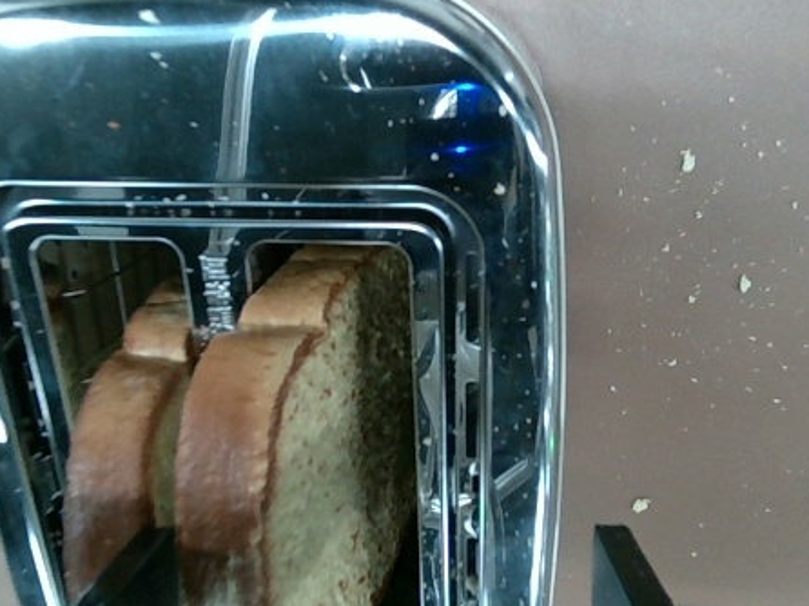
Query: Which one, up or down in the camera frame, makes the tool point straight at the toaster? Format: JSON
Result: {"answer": "up"}
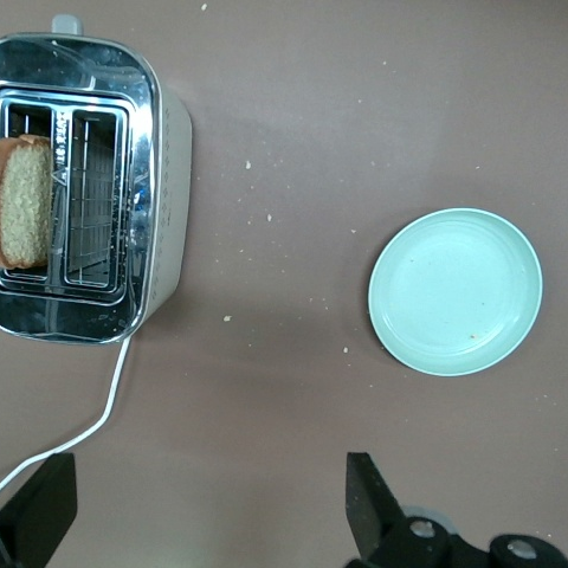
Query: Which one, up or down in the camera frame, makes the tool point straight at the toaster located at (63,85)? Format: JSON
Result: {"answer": "up"}
